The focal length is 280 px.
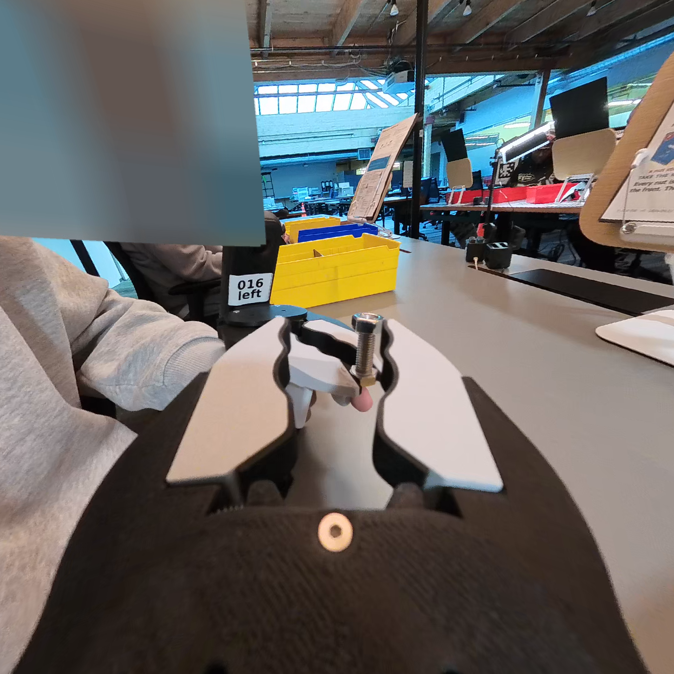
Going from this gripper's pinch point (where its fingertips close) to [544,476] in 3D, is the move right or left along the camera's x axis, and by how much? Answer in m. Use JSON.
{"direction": "right", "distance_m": 0.048}

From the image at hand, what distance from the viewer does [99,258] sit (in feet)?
10.463

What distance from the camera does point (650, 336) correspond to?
0.361m

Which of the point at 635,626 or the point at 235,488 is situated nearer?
the point at 235,488

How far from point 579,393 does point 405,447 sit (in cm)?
32.0

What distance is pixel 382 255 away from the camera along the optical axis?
57.3 centimetres

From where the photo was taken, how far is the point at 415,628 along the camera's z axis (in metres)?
0.040

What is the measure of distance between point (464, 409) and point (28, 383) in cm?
29.4

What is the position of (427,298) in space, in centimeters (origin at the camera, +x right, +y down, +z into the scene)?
(18.2, -7.7, 56.8)

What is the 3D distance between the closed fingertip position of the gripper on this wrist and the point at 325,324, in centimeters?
8.8

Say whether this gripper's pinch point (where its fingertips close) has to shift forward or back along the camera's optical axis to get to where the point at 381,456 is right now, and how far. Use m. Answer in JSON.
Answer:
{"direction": "back", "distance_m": 0.071}

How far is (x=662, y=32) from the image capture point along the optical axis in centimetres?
496.4

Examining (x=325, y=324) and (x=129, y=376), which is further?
(x=129, y=376)

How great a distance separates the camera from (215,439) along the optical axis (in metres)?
0.071

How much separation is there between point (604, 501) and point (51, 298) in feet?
1.563

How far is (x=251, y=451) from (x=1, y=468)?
0.235 meters

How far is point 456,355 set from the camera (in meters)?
0.375

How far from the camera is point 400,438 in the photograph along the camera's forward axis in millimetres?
72

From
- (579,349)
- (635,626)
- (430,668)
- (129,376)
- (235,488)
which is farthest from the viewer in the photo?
(579,349)

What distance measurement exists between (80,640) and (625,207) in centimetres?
49.2

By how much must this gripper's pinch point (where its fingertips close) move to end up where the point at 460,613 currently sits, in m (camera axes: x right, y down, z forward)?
(0.019, 0.048, -0.104)

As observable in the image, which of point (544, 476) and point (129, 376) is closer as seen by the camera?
point (544, 476)

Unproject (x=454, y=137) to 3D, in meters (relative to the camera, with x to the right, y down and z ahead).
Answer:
(1.023, -1.736, 2.464)

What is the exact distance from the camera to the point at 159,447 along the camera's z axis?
69 millimetres

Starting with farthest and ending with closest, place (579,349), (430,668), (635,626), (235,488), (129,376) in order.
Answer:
(579,349)
(129,376)
(635,626)
(235,488)
(430,668)

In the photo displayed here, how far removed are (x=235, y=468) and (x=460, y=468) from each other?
5.2cm

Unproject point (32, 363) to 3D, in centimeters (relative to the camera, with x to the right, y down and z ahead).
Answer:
(-23.3, 2.0, 21.7)
